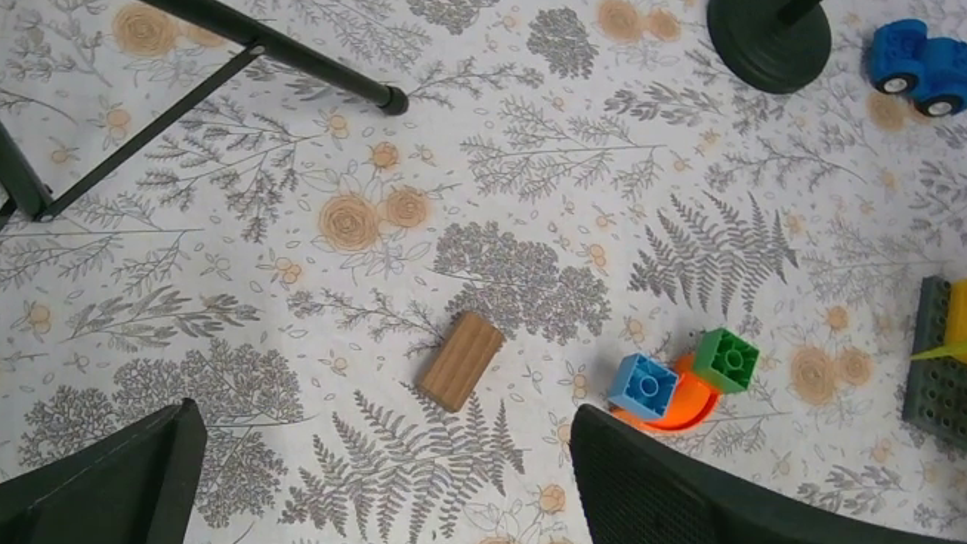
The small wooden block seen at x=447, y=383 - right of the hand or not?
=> yes
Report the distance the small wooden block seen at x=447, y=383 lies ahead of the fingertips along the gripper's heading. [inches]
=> Roughly 6 inches.
